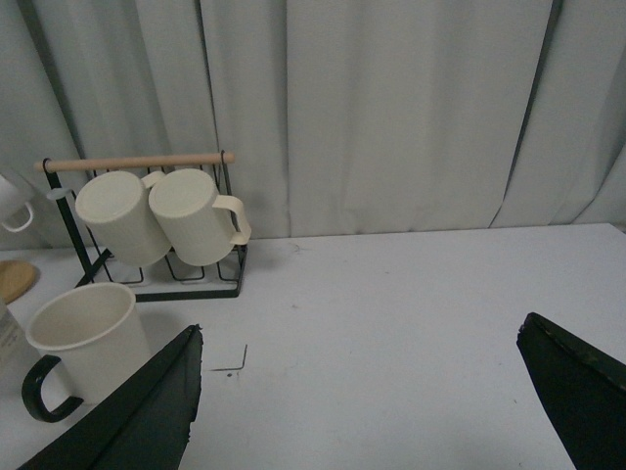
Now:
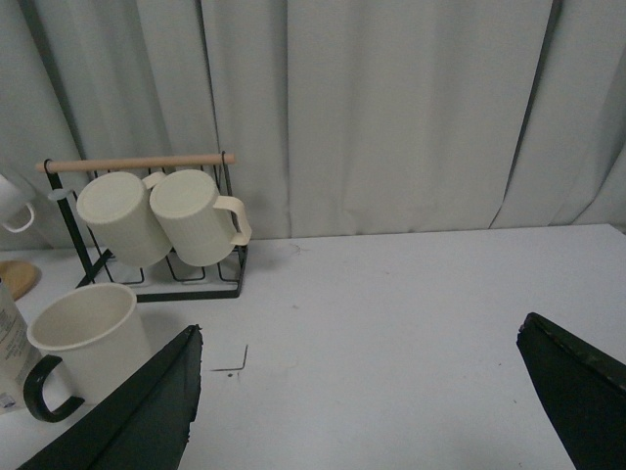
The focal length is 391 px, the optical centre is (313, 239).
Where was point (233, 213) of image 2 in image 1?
[232, 213]
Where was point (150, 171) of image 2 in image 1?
[149, 171]
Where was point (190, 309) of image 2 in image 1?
[189, 309]
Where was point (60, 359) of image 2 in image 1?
[58, 359]
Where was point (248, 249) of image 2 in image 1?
[248, 248]
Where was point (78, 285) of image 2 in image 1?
[77, 284]
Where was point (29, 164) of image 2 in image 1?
[28, 163]
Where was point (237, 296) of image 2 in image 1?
[236, 295]
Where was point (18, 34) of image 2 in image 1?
[16, 33]
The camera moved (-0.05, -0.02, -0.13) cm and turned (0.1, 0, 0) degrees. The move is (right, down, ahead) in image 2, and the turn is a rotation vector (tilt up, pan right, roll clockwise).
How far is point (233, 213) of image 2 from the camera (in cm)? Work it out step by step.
Same point in image 1: (232, 213)
Lens distortion: small
Corrected for the turn = (232, 213) rotated by (-0.1, 0, 0) degrees = (232, 214)
Parallax in x = 232 − 233 = -1 px, too small to triangulate
Depth ≈ 50.2 cm
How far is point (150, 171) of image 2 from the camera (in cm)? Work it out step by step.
Same point in image 1: (149, 171)
Lens distortion: small
Corrected for the turn = (149, 171) rotated by (-0.1, 0, 0) degrees = (149, 172)
Parallax in x = 149 − 150 = -1 px, too small to triangulate
Depth ≈ 50.0 cm
